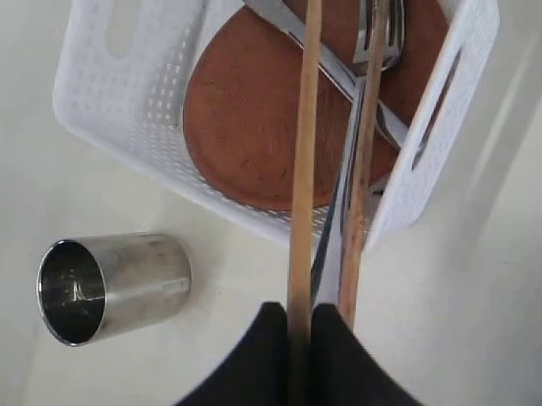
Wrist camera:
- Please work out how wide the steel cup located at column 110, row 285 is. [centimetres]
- Around 6 centimetres.
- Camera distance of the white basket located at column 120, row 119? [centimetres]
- Around 32 centimetres.
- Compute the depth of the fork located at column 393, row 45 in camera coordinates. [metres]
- Around 0.24 metres.
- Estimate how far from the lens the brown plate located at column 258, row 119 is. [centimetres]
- Around 27 centimetres.
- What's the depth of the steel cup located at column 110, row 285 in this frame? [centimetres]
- Around 28 centimetres.
